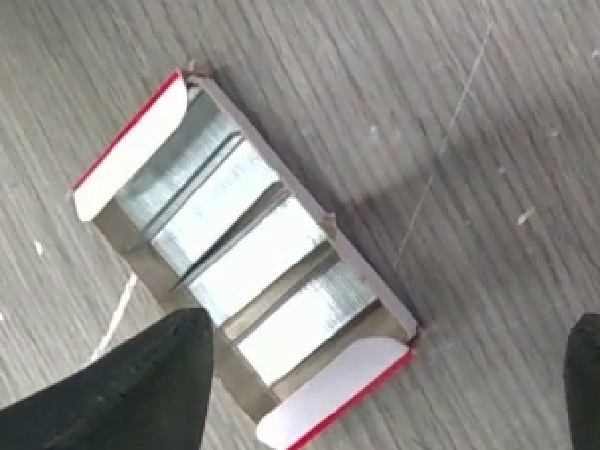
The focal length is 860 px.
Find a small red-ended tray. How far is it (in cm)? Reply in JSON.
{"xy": [222, 233], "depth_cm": 17.3}
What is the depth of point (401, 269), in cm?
16.8
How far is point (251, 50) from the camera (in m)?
0.17
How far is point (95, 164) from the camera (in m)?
0.17
